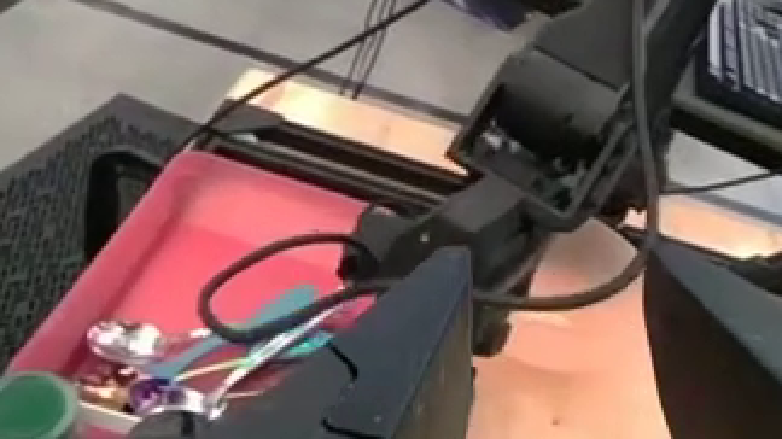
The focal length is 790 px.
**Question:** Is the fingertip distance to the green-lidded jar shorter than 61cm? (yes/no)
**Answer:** Yes

